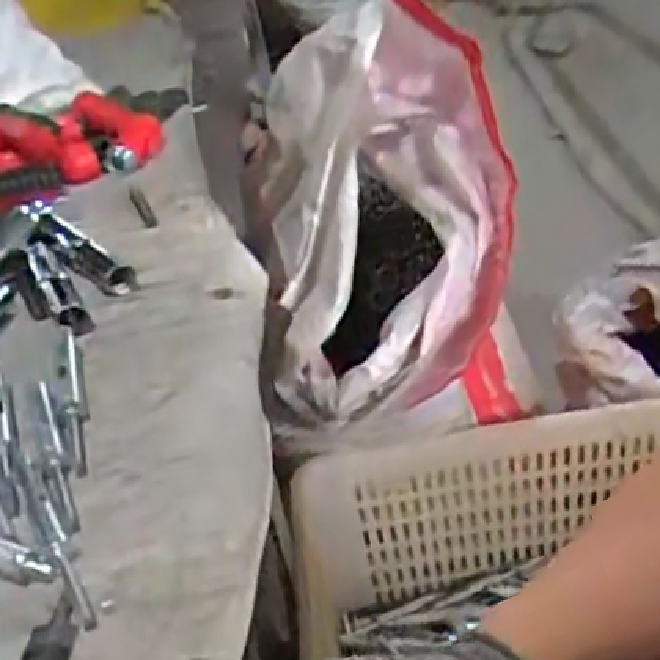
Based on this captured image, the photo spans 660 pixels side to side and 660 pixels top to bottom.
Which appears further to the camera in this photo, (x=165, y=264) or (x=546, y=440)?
(x=546, y=440)

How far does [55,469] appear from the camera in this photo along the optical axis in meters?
0.601

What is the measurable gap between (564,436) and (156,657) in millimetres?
638

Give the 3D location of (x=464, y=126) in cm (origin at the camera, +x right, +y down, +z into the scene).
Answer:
(14.3, -21.6, 95.4)

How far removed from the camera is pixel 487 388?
3.360 feet

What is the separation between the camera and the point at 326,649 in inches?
43.69

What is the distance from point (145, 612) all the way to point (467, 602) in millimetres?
662

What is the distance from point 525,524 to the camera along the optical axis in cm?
109.4

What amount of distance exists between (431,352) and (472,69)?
297mm

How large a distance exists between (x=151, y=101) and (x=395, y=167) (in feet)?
0.930

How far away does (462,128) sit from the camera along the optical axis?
0.952 m

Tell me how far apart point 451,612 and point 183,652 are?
0.666m

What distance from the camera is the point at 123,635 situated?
1.620ft

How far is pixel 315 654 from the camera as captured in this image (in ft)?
3.623

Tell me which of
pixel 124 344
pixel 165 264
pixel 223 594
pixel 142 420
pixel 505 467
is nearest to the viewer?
pixel 223 594

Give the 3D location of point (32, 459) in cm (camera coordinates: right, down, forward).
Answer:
(-19.7, 8.6, 60.5)

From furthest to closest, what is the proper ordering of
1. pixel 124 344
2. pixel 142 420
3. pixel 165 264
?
1. pixel 165 264
2. pixel 124 344
3. pixel 142 420

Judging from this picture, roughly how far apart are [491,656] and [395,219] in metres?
0.621

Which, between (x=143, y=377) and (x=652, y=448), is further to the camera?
(x=652, y=448)

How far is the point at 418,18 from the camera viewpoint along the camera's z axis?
907 mm

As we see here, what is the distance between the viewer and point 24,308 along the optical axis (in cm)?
78.5

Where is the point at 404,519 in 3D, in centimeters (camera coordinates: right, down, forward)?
(8.8, 22.3, 104.2)

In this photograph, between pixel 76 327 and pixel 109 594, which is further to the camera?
pixel 76 327
